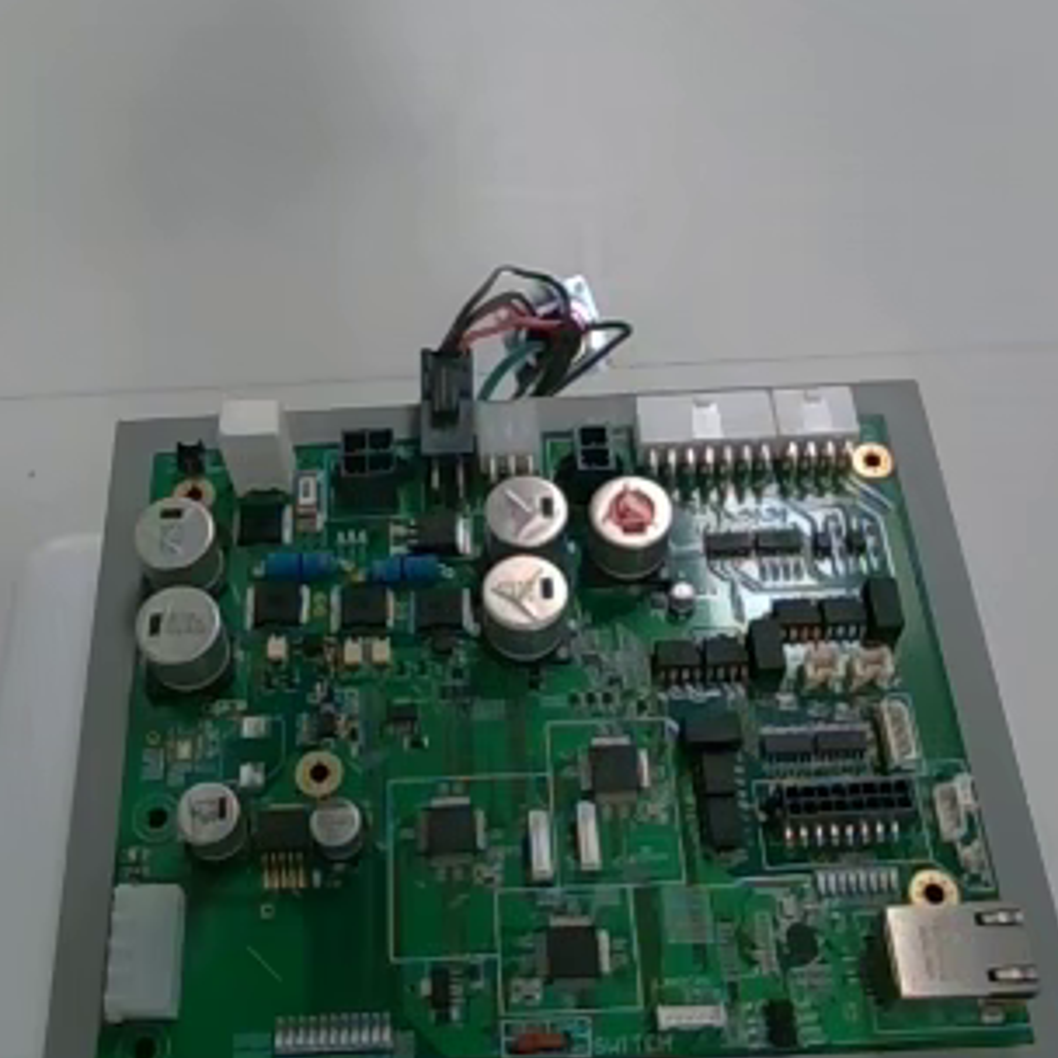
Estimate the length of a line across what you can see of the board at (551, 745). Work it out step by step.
Actual size ≈ 17.0 cm
Opposite edges: (124, 763), (958, 728)
Size in the image = √((958 − 124)² + (763 − 728)²) = 835 px
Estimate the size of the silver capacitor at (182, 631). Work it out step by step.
Actual size ≈ 2.2 cm
Opposite edges: (182, 586), (182, 690)
Size in the image = 690 − 586 = 104 px
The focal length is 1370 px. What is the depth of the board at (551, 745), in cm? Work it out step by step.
Depth = focal length × actual size / size in the image = 1370 × 17.0 / 835 = 27.9 cm
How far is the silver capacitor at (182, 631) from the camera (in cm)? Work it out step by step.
Depth = focal length × actual size / size in the image = 1370 × 2.2 / 104 = 29.0 cm
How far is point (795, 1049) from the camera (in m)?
0.246
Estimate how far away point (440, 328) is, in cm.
52.8
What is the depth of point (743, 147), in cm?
57.6
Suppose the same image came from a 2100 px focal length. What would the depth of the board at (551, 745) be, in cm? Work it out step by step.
Depth = focal length × actual size / size in the image = 2100 × 17.0 / 835 = 42.8 cm
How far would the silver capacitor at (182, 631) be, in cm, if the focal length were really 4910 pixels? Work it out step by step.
Depth = focal length × actual size / size in the image = 4910 × 2.2 / 104 = 103.9 cm
